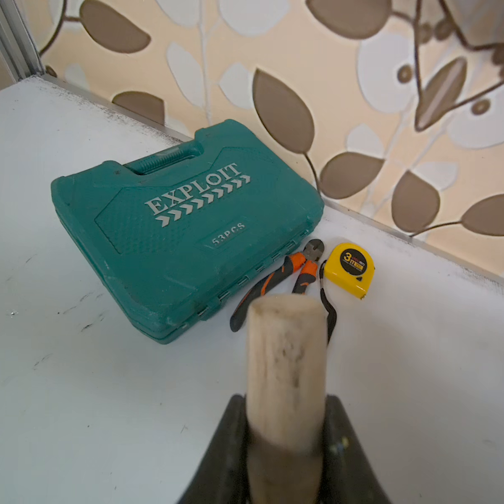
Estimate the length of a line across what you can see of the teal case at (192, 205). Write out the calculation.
Physical span ≈ 23.6 cm
Edge pixels: (96, 273), (271, 151)
Span in pixels = √((271 - 96)² + (273 - 151)²) = 213 px
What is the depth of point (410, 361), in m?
0.32
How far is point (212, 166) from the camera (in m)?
0.34
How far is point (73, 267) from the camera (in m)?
0.29
